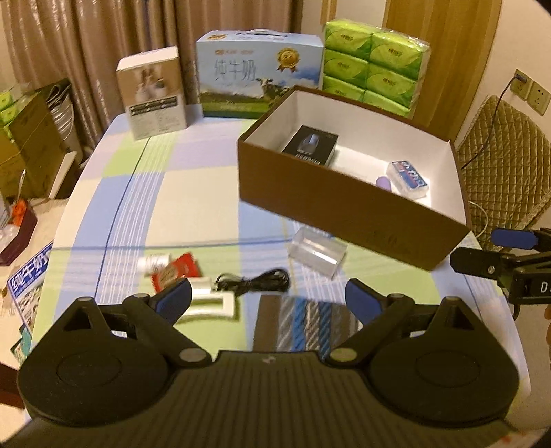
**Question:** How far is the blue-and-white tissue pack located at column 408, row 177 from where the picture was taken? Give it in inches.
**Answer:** 17.2 in from the camera.

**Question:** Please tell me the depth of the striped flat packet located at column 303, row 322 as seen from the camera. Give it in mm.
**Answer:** It's 278 mm away.

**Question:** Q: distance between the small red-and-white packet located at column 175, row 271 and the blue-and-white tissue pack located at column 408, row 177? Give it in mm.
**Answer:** They're about 430 mm apart.

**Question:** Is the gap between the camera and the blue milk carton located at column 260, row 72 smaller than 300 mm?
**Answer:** Nope

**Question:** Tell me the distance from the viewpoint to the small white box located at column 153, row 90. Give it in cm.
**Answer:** Estimated at 45.3 cm.

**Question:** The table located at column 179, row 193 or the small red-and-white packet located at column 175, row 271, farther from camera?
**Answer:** It would be the table.

